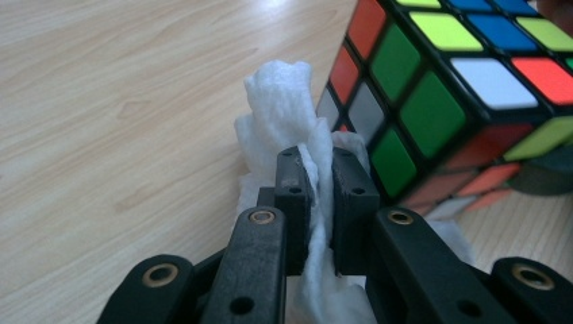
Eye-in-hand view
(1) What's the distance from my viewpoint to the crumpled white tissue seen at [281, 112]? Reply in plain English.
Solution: In camera coordinates, the crumpled white tissue seen at [281, 112] has a depth of 10.4 centimetres.
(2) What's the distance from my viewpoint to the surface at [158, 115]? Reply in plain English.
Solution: In camera coordinates, the surface at [158, 115] has a depth of 18.2 centimetres.
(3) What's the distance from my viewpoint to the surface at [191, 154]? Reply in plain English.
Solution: In camera coordinates, the surface at [191, 154] has a depth of 16.9 centimetres.
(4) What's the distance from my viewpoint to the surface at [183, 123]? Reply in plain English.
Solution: In camera coordinates, the surface at [183, 123] has a depth of 18.0 centimetres.
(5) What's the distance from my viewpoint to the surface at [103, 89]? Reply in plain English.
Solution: In camera coordinates, the surface at [103, 89] has a depth of 18.9 centimetres.
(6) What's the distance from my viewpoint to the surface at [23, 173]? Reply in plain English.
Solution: In camera coordinates, the surface at [23, 173] has a depth of 15.1 centimetres.
